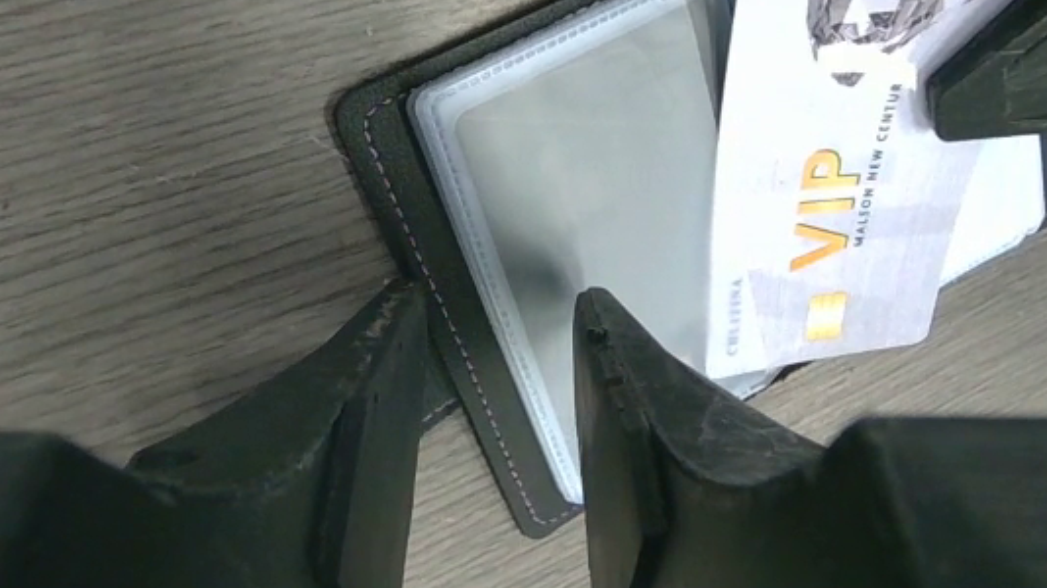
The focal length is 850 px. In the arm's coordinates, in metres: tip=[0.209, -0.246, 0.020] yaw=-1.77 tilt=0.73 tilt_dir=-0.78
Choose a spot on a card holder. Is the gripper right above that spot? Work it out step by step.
Card holder: at (530, 140)
Spot straight below the gripper: (494, 300)
Gap right in the image: about 0.005 m
Gap up in the image: about 0.029 m
Image right, in the arm's axes = (cos(yaw), sin(yaw)) = (cos(-1.77), sin(-1.77)) = (-0.198, -0.980)
Image up, in the arm's axes = (-sin(yaw), cos(yaw)) = (0.980, -0.198)
Move = gap right * image right + gap up * image up = 0.005 * (-0.198, -0.980) + 0.029 * (0.980, -0.198) = (0.027, -0.011) m
Target = tip + move = (0.209, -0.246) + (0.027, -0.011) = (0.236, -0.257) m
Length of the move = sqrt(0.027^2 + (-0.011)^2) = 0.029 m
Lined up (within 0.02 m)? 0.029 >= 0.02, so no
